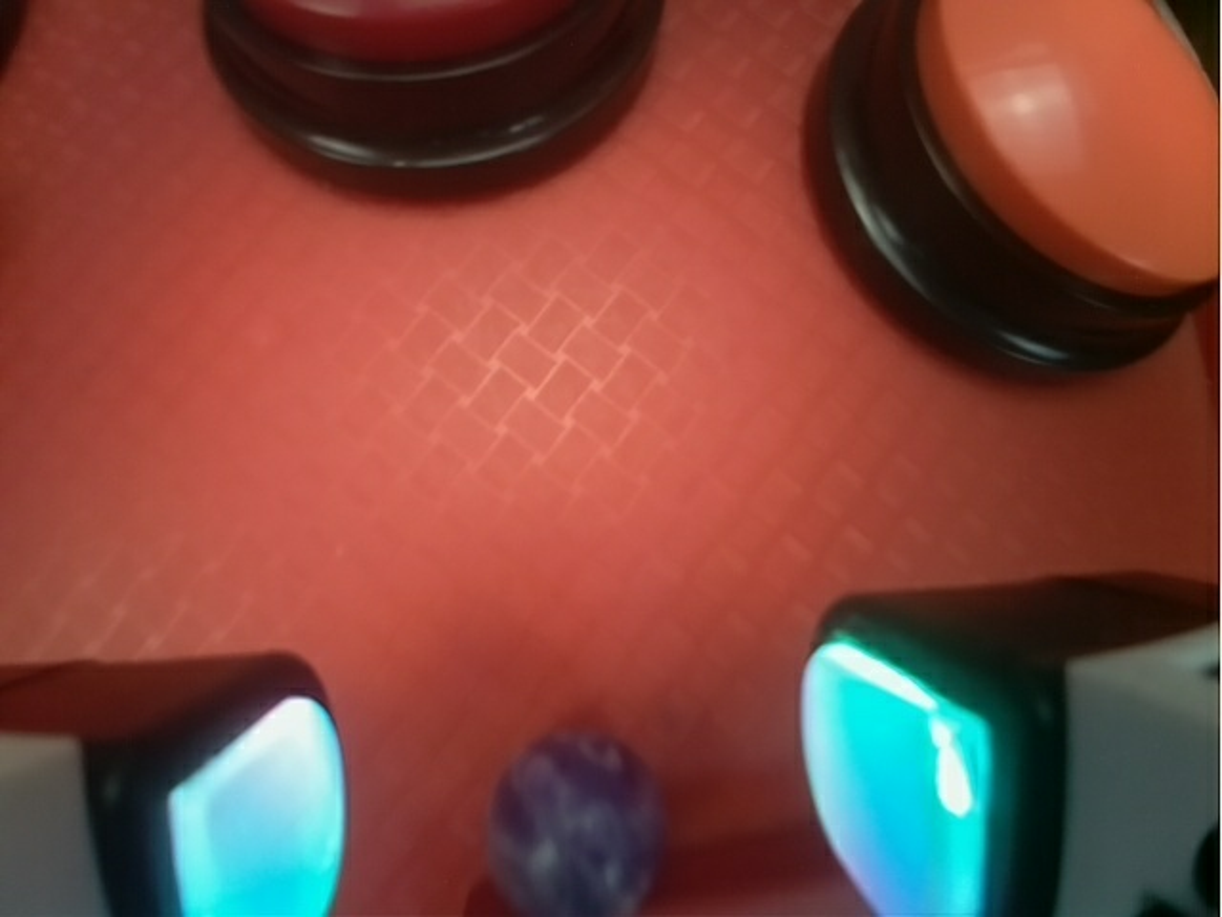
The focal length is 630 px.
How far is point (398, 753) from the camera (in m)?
0.105
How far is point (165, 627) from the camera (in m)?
0.104
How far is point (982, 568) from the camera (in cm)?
11.7
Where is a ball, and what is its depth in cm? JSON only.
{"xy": [575, 822], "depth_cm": 8.3}
